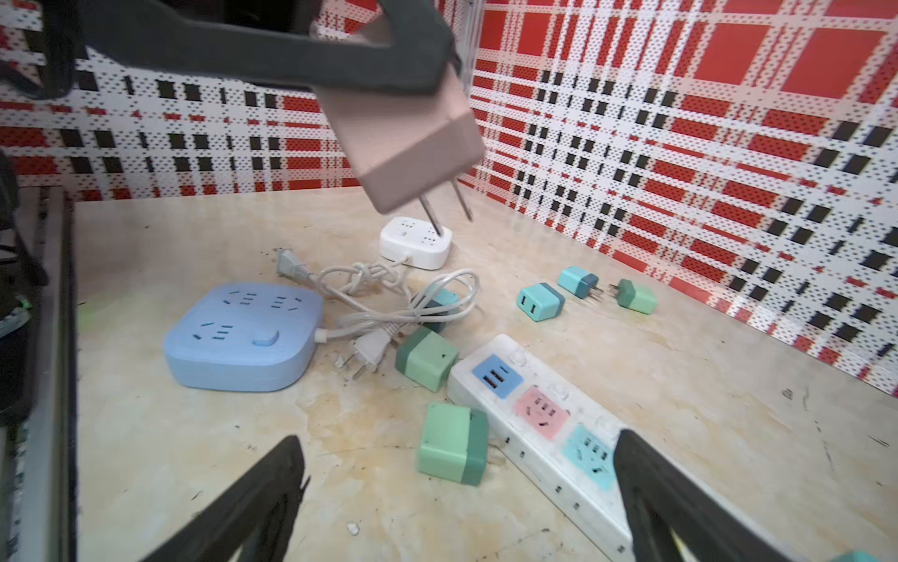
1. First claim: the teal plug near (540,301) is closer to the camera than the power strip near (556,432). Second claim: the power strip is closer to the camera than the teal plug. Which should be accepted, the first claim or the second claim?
the second claim
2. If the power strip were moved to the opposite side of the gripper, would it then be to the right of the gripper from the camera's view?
no
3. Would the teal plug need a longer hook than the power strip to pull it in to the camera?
yes
